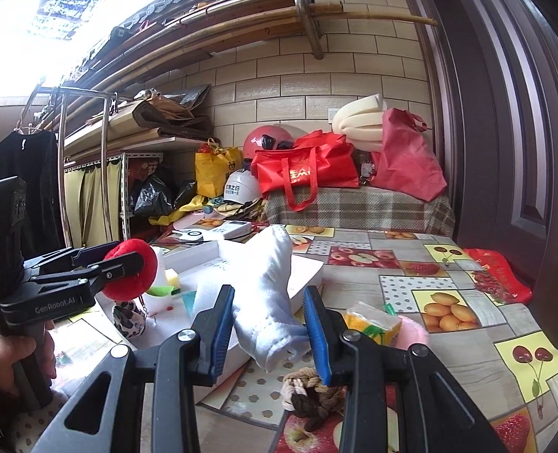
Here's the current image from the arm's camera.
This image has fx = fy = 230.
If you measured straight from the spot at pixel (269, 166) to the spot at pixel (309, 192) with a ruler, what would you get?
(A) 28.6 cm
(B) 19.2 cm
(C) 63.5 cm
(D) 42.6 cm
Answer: (B)
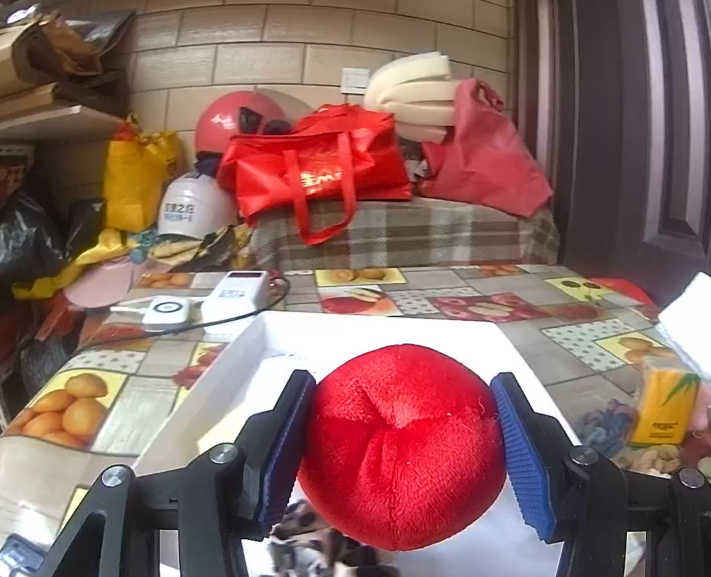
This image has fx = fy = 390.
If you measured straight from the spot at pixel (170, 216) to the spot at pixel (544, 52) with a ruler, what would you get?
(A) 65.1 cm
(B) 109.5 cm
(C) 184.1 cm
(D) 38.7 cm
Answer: (B)
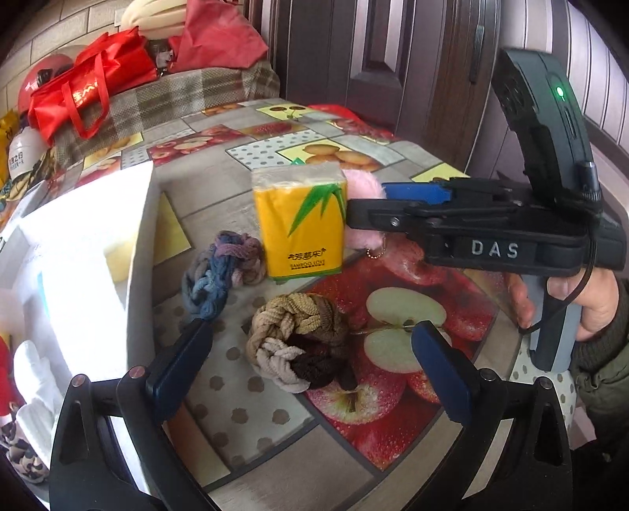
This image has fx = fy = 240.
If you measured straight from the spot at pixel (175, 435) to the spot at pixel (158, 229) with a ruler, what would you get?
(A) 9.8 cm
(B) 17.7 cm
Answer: (B)
